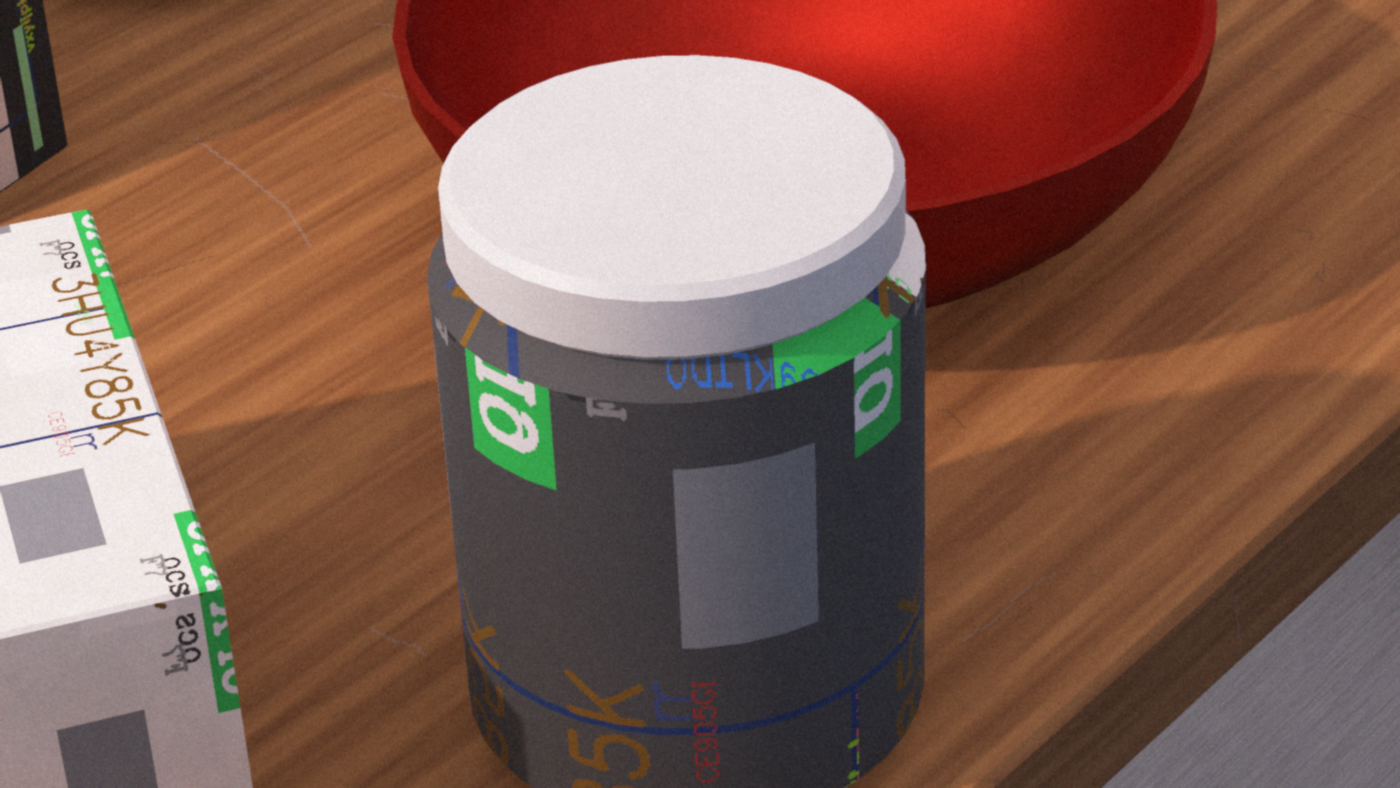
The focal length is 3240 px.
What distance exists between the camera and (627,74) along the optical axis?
59.0 centimetres

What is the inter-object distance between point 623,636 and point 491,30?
0.260 meters

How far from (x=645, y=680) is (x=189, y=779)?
0.271ft

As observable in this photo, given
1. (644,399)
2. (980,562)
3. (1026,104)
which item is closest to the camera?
(644,399)

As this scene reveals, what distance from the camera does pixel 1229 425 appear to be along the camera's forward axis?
2.295ft

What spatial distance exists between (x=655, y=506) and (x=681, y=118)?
7.3 centimetres

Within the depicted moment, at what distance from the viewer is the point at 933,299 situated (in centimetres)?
70.1

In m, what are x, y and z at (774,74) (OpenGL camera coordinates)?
(0.014, 0.058, -0.588)

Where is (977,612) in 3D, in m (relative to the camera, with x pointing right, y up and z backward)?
(0.056, -0.044, -0.650)

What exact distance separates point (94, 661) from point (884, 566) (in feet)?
0.459

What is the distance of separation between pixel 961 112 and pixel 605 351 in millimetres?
283

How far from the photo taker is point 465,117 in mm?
765

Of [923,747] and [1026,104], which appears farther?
[1026,104]

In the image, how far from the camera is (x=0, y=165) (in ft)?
2.609

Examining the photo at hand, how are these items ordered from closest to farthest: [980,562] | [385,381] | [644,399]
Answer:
[644,399] < [980,562] < [385,381]

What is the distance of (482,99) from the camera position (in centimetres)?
77.7

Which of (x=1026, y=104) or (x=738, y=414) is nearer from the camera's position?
(x=738, y=414)

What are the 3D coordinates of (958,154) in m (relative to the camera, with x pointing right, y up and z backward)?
(0.063, 0.058, -0.789)

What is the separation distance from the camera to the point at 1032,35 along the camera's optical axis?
0.802 meters

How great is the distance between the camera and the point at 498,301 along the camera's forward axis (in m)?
0.546

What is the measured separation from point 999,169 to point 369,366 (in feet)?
0.532

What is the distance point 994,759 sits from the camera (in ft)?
2.013
